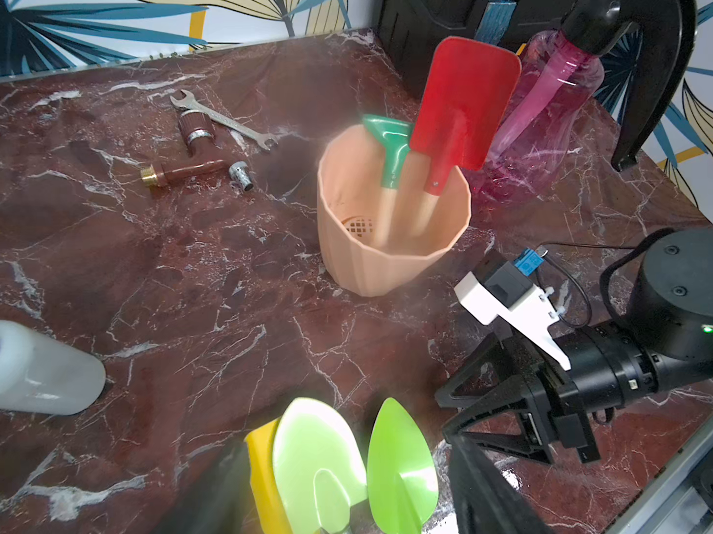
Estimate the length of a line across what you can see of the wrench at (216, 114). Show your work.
Actual size ~ 13.2 cm
Edges: (182, 98), (275, 143)
Size in the image = sqrt((275 - 182)**2 + (143 - 98)**2) = 103 px
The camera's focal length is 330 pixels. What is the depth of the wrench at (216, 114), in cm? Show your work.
Distance from the camera = focal length * actual size / size in the image = 330 * 13.2 / 103 = 42.3 cm
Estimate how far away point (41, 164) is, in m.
0.364
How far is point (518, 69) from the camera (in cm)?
23.4
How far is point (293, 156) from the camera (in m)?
0.432
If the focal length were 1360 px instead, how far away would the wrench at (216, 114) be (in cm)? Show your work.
Distance from the camera = focal length * actual size / size in the image = 1360 * 13.2 / 103 = 174.3 cm
